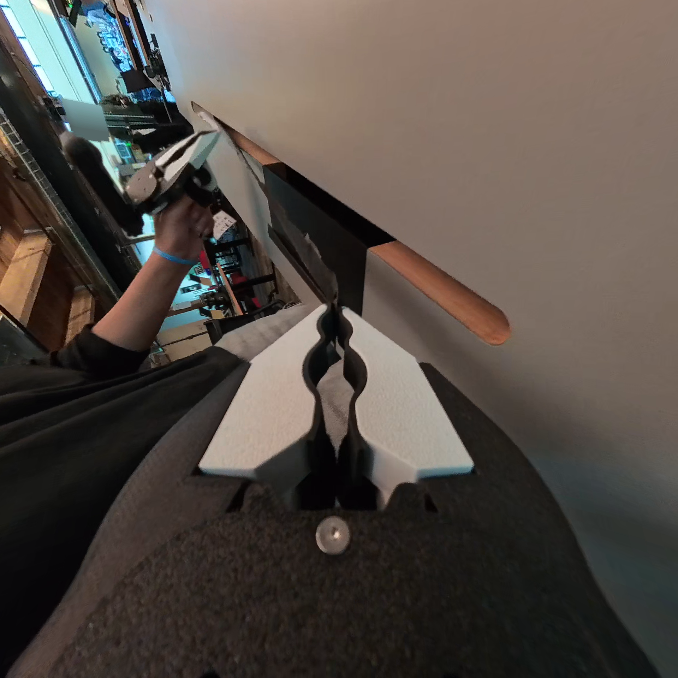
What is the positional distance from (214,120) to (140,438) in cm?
58.6

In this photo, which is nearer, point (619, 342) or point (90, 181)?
point (619, 342)

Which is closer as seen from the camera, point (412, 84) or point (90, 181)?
point (412, 84)

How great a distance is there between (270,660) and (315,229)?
29.1cm

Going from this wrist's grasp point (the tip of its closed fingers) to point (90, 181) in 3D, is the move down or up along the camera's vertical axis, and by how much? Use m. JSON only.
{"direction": "up", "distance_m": 0.181}

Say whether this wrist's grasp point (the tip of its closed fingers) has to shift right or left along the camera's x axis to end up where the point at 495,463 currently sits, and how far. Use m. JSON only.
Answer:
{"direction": "right", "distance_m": 0.037}

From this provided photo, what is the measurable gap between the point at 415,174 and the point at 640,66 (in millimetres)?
86

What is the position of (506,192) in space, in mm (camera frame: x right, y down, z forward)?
(64, -56, 109)

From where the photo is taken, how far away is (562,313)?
0.105 meters

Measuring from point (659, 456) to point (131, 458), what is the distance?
33.9cm

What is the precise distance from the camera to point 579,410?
11.2cm

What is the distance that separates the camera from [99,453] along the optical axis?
0.253m

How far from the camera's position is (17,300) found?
3.782 meters

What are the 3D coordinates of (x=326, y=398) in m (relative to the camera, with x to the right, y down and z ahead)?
(-0.014, 0.068, 0.324)

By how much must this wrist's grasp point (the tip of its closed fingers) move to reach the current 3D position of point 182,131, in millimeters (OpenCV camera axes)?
(-1211, -1586, 2043)

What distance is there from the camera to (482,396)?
0.157 m

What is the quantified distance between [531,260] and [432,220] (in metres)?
0.055

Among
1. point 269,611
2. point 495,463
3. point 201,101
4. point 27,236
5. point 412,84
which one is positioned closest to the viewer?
point 269,611

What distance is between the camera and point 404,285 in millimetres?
187

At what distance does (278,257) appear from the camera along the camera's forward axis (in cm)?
46.4

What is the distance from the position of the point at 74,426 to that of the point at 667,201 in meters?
0.401

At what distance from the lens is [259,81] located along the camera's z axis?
0.937 feet

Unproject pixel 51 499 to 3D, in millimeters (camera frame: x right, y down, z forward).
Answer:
(-221, 123, 218)

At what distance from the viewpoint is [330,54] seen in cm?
17.4

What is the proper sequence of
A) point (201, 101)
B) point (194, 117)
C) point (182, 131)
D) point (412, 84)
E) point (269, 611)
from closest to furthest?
point (269, 611), point (412, 84), point (201, 101), point (194, 117), point (182, 131)

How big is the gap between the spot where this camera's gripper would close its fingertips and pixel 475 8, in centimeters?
12.2

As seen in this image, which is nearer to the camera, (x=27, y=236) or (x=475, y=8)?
(x=475, y=8)
